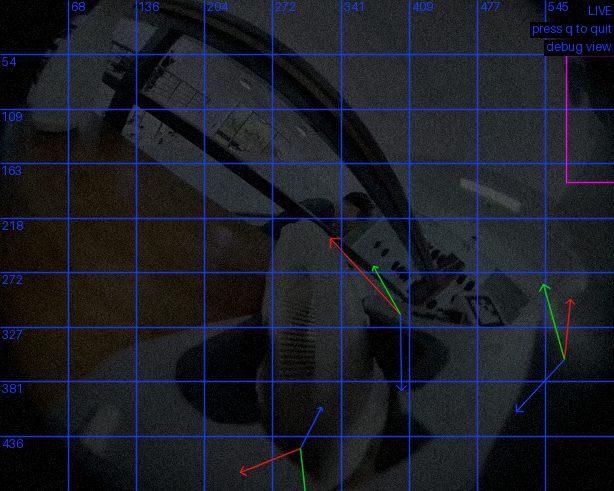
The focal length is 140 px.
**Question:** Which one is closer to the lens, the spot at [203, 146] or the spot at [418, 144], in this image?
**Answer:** spot at [203, 146]

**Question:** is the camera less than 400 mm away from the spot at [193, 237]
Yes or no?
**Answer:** Yes.

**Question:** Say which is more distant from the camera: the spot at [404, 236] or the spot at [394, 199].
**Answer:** spot at [404, 236]

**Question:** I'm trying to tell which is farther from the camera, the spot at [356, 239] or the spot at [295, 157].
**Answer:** spot at [295, 157]

